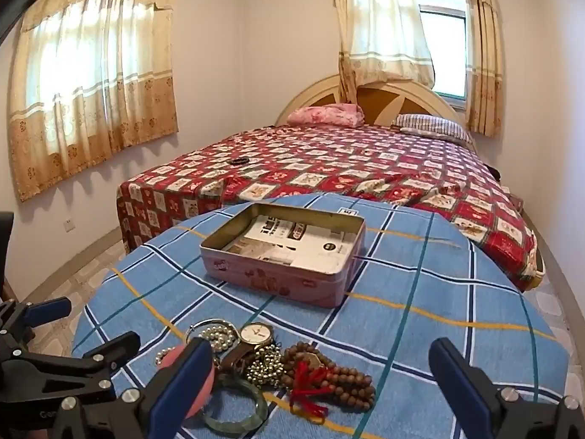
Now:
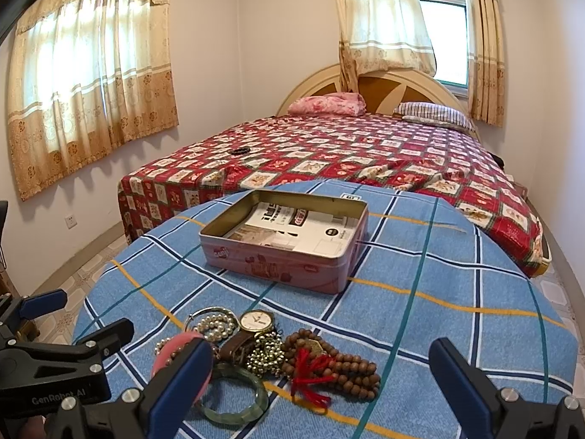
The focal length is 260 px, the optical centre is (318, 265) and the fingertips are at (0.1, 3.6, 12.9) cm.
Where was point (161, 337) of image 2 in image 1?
[161, 347]
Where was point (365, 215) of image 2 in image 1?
[362, 230]
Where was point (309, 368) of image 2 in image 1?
[307, 380]
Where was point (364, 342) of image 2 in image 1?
[360, 355]
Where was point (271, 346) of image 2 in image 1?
[271, 359]
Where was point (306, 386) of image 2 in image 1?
[304, 397]
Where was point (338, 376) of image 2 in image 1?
[335, 388]
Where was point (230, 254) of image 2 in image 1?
[230, 266]
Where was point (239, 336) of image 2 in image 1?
[240, 348]
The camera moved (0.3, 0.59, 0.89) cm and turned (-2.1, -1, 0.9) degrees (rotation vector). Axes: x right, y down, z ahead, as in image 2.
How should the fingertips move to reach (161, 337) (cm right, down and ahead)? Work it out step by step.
Match in image 1: (161, 347)
Lens distortion: too large to triangulate
Estimated depth ≈ 23.4 cm
Right of the camera ≈ -16.9 cm
Down from the camera ≈ 7.7 cm
Offset = (right, down, depth) - fingertips = (-16.9, 7.7, 23.4) - (0.1, 3.6, 12.9) = (-17.0, 4.1, 10.5) cm
Between the fingers? no
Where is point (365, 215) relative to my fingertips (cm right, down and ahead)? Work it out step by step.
Match in image 1: (362, 230)
Lens distortion: small
Corrected for the turn = (362, 230) rotated by (2.1, 1, -0.9) degrees = (366, 219)
Parallax in y = 219 - 215 = 4 px, too small to triangulate
Estimated depth ≈ 34.3 cm
Right of the camera ≈ 6.4 cm
Down from the camera ≈ -6.9 cm
Offset = (right, down, depth) - fingertips = (6.4, -6.9, 34.3) - (0.1, 3.6, 12.9) = (6.3, -10.5, 21.4) cm
Between the fingers? no
